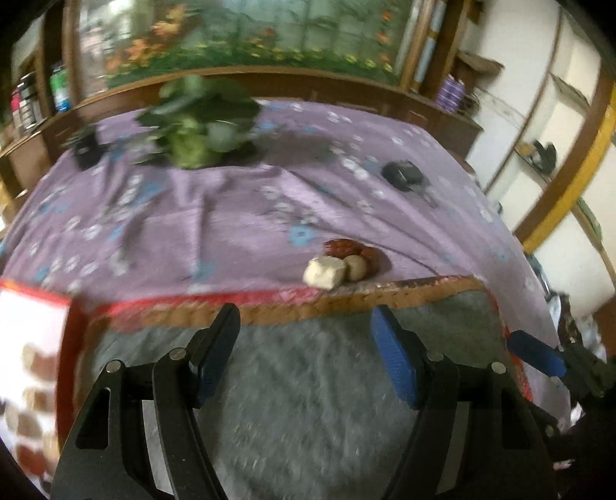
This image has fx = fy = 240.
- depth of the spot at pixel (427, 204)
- 29.2 centimeters.
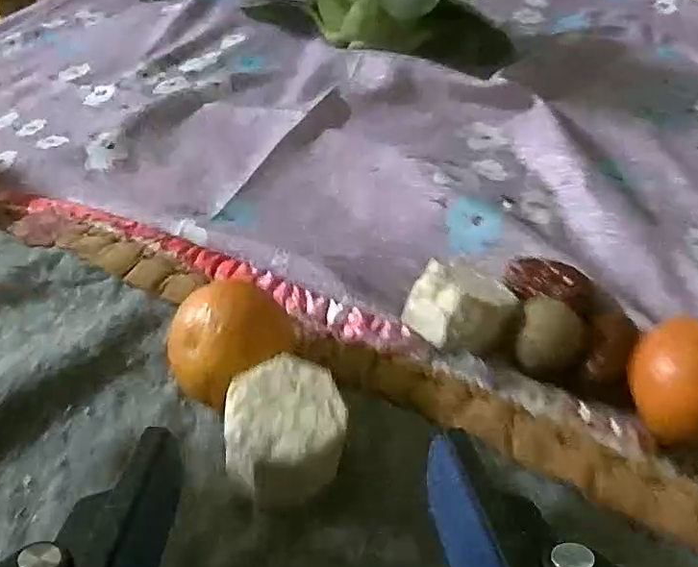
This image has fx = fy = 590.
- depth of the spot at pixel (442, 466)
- 10.4 centimeters.
